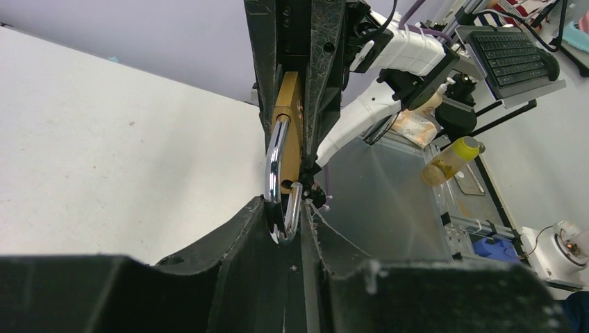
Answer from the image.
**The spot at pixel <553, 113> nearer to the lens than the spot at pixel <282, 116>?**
no

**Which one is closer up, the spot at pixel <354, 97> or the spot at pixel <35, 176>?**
When the spot at pixel <354, 97> and the spot at pixel <35, 176> are compared by distance to the camera, the closer is the spot at pixel <35, 176>.

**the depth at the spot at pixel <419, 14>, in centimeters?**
Along the camera's viewing axis, the spot at pixel <419, 14> is 72.7 cm out.

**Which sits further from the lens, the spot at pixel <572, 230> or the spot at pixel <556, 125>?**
Of the spot at pixel <556, 125> and the spot at pixel <572, 230>, the more distant from the viewpoint is the spot at pixel <556, 125>.

